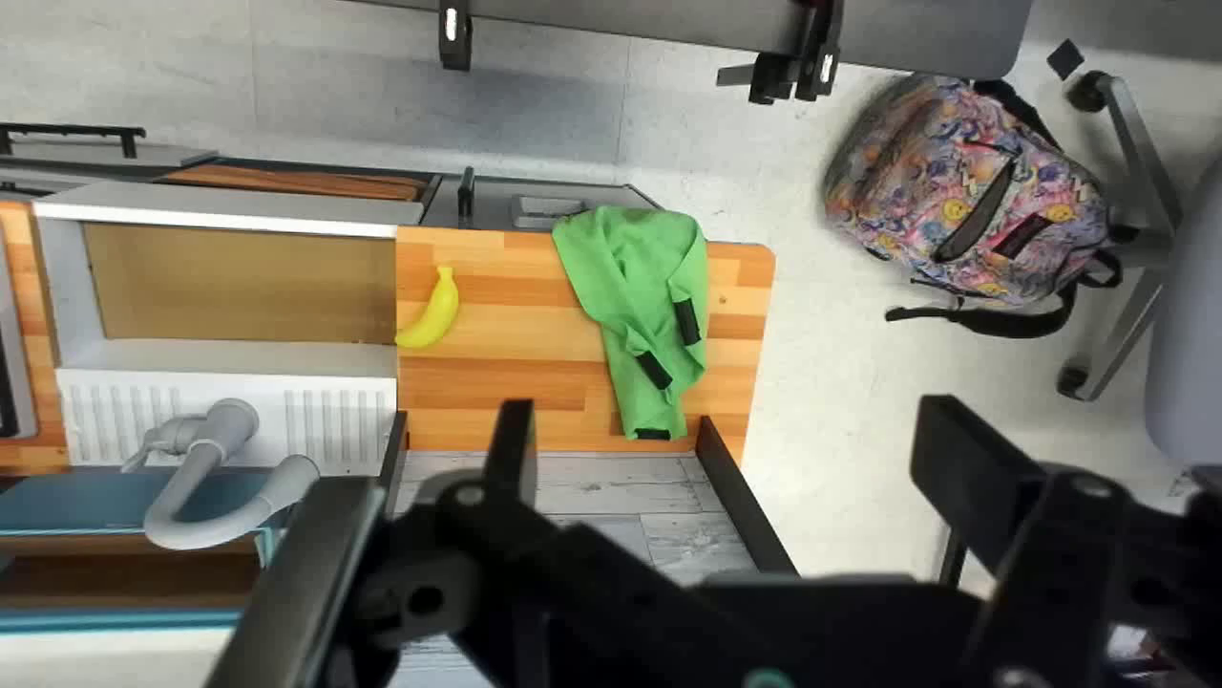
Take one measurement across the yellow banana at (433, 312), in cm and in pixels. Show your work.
True size: about 8.2 cm
Edge pixels: (412, 348), (453, 280)
Size in pixels = sqrt((453 - 412)^2 + (348 - 280)^2) = 79 px
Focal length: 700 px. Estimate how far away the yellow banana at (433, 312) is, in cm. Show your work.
Distance from the camera = focal length * true size / size in pixels = 700 * 8.2 / 79 = 72.7 cm
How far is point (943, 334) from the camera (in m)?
1.394
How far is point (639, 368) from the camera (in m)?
0.716
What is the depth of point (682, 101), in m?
1.189
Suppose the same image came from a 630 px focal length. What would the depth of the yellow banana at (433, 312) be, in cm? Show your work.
Distance from the camera = focal length * true size / size in pixels = 630 * 8.2 / 79 = 65.4 cm
